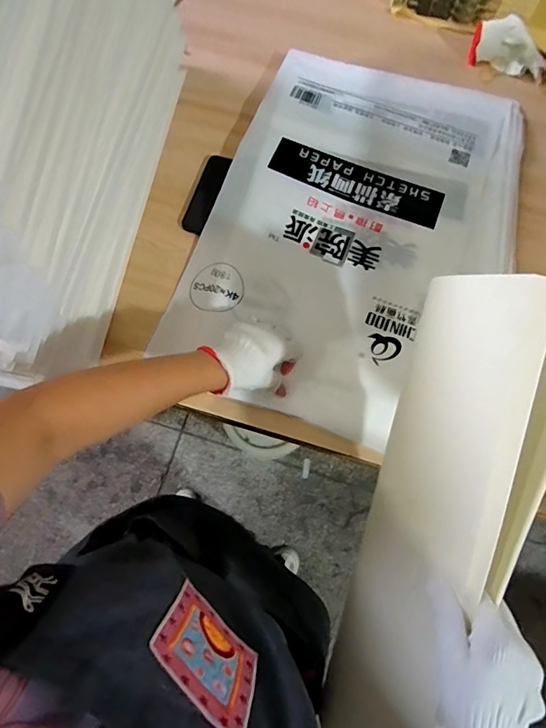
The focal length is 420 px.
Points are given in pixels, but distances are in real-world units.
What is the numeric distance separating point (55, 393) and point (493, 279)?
0.388 m

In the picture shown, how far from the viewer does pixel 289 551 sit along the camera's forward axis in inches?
48.90

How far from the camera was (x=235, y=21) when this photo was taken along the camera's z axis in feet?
2.610

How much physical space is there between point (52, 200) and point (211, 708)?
1.480 ft

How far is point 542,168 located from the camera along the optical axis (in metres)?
0.734

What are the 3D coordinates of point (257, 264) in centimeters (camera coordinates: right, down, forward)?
(-2.4, -14.9, 62.6)

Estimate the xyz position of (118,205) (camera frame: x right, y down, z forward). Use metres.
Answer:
(-0.216, -0.222, 0.587)

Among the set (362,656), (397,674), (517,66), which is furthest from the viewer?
(517,66)

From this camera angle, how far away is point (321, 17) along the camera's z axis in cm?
80.2

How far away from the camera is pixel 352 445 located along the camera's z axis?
0.587 meters

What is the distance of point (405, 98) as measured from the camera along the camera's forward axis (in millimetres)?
727

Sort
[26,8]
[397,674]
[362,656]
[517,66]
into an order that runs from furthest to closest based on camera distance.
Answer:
[517,66]
[362,656]
[397,674]
[26,8]

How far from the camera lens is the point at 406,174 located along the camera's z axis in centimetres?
69.2

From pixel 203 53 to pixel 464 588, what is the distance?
0.917m

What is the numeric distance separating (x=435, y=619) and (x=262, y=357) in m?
0.312

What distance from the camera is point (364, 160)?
2.294ft

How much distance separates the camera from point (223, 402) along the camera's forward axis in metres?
0.590

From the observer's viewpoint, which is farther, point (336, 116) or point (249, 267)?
point (336, 116)

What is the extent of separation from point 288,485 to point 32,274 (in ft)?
3.538

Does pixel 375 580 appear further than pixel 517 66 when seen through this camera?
No

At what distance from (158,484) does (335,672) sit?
93.1 cm

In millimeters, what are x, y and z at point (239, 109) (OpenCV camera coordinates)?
(-59, -455, 750)
